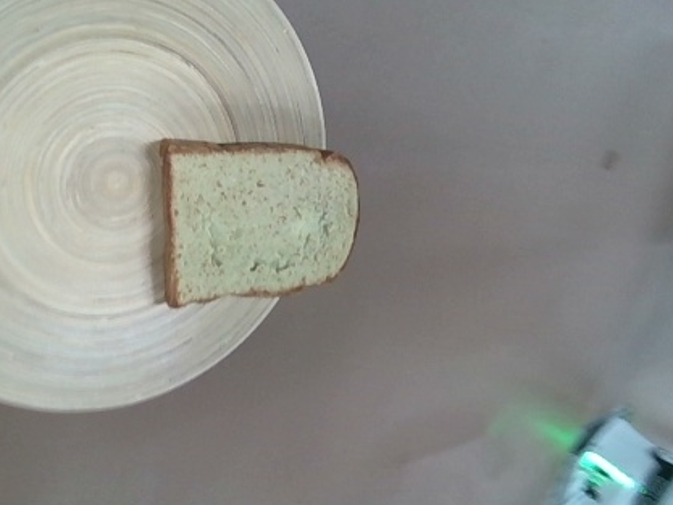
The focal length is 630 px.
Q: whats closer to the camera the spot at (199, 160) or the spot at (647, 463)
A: spot at (199, 160)
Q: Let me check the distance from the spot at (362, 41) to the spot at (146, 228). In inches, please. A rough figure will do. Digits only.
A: 9
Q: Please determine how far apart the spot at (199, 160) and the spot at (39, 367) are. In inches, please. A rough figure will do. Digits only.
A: 7
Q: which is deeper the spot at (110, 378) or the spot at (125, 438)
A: spot at (125, 438)
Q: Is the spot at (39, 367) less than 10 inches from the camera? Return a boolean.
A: False
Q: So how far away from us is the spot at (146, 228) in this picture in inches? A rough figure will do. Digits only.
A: 17
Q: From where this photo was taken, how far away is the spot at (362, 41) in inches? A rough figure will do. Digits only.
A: 20
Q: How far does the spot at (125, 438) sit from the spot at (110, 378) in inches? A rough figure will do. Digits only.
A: 4
